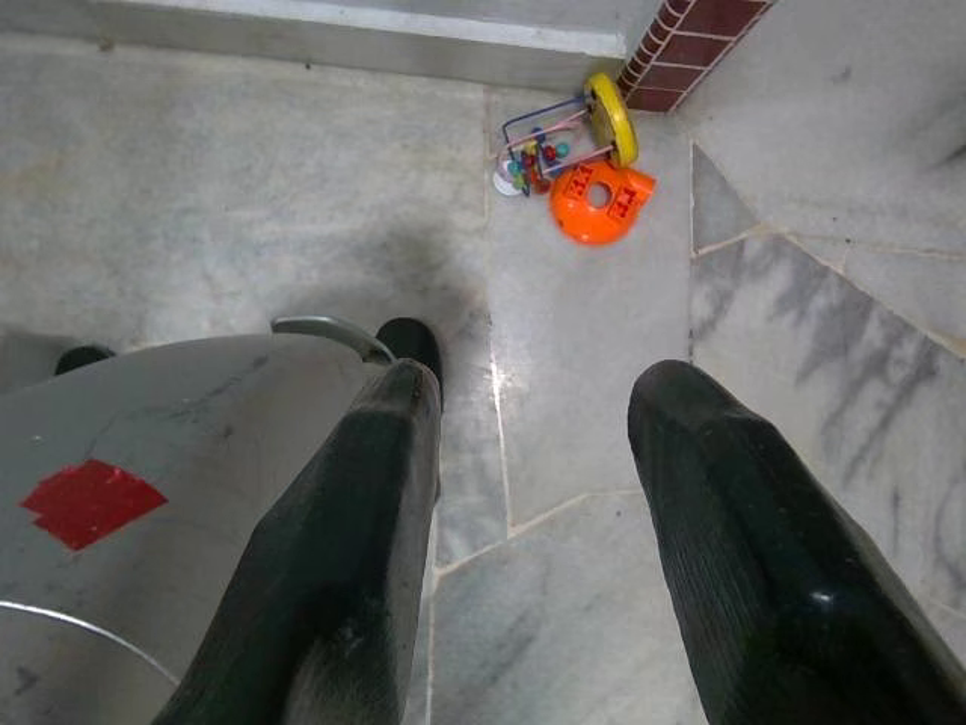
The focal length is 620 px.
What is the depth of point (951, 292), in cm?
62.8
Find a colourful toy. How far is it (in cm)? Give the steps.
Location: (598, 197)
Edge pixels: (560, 175), (633, 221)
Size in the image = sqrt((633 - 560)^2 + (221 - 175)^2) = 86 px
Actual size ≈ 8.2 cm
Depth = focal length * actual size / size in the image = 620 * 8.2 / 86 = 59.1 cm
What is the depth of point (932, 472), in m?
0.641
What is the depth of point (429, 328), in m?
0.614
